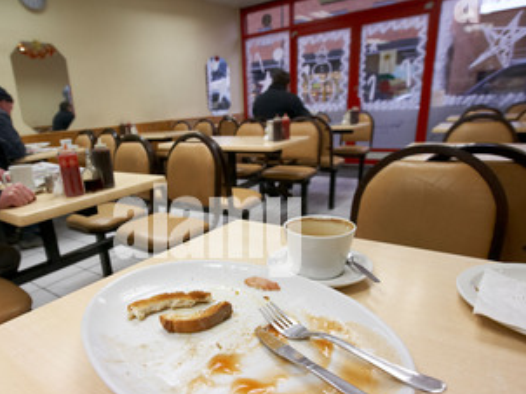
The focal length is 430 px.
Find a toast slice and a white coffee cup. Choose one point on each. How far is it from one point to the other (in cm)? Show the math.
Toast slice: pixel (168, 302), depth ≈ 50.1 cm
White coffee cup: pixel (319, 244), depth ≈ 53.8 cm
Offset across the image ≈ 19.7 cm
Depth offset = 53.8 − 50.1 = 3.7 cm
Straight-line distance = √(offset across the image² + depth offset²) = √(19.7² + 3.7²) = 20.0 cm
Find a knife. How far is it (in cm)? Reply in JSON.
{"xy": [350, 391], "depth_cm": 35.3}
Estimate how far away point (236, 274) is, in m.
0.569
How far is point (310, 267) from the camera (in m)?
0.561
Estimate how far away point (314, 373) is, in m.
0.385
